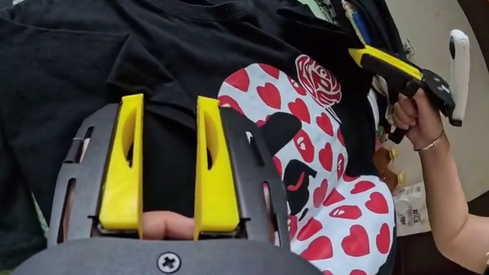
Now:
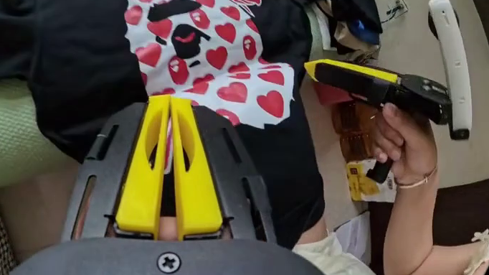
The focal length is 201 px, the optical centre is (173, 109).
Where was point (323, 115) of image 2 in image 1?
hidden
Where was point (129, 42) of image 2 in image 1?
hidden
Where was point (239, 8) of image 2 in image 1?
[327, 113]
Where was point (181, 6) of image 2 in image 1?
[280, 128]
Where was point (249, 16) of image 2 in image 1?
[336, 123]
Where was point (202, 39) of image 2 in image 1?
[309, 178]
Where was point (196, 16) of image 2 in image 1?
[300, 142]
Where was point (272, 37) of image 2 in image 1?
[353, 144]
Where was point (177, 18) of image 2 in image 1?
[282, 152]
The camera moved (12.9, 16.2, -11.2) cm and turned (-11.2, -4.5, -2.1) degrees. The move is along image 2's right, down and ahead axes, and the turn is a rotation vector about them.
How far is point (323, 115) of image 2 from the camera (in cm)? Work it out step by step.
Same point in image 1: hidden, so can't triangulate
Depth ≈ 104.9 cm
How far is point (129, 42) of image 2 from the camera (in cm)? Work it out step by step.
Same point in image 1: hidden, so can't triangulate
Depth ≈ 28.6 cm
